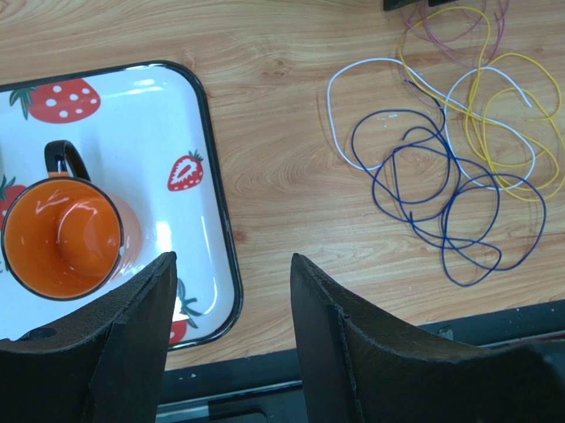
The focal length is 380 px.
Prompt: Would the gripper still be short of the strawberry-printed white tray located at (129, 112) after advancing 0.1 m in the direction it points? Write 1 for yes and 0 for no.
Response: 1

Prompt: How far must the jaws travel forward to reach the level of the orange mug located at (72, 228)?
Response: 133 mm ahead.

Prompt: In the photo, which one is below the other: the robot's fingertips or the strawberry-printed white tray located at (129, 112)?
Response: The robot's fingertips appear below the strawberry-printed white tray located at (129, 112) in the photo.

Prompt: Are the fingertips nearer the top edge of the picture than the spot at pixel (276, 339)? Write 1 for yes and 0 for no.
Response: 1.

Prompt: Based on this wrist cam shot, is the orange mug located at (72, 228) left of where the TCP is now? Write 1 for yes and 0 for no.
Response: 1

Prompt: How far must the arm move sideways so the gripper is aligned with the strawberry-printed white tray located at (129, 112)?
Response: Best guess: 103 mm left.

